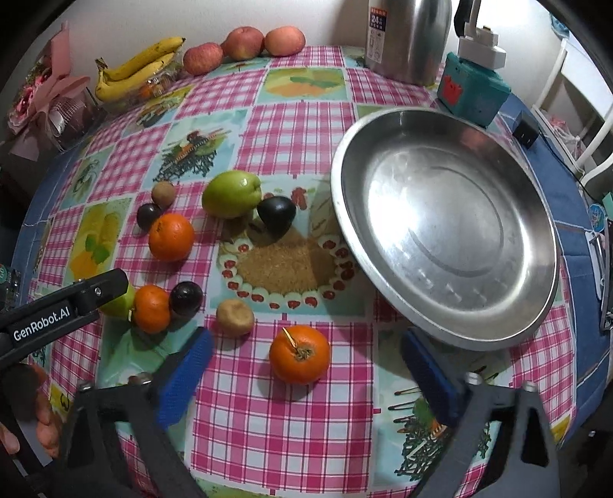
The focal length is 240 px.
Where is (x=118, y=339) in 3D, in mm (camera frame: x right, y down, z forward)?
(-168, 69, 153)

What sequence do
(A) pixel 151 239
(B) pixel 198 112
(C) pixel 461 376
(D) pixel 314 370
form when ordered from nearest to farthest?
(C) pixel 461 376 → (D) pixel 314 370 → (A) pixel 151 239 → (B) pixel 198 112

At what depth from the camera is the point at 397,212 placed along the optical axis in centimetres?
17.8

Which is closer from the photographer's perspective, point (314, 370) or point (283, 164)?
point (314, 370)

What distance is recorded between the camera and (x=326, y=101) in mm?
232

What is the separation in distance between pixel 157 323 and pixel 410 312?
0.541ft

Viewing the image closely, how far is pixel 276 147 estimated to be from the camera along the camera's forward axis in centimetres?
20.9

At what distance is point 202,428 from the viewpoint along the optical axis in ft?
0.403

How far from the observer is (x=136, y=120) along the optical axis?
266mm

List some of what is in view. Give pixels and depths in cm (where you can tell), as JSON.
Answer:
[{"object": "green fruit", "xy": [232, 194], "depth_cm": 15.5}, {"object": "teal box", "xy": [473, 90]}, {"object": "steel flask", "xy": [406, 38]}, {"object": "orange", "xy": [300, 354], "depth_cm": 11.9}, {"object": "bouquet", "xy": [42, 96]}, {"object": "empty steel plate", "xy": [448, 238], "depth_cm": 16.9}]

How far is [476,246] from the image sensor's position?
16.4cm

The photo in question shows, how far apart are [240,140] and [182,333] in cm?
19.5

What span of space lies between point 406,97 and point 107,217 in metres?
0.408

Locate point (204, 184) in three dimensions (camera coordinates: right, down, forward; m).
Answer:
(-0.096, -0.076, 0.201)

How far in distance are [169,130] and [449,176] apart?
341 mm

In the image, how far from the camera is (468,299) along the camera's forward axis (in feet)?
0.492

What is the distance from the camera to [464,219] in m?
0.173

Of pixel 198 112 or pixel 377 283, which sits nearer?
pixel 377 283
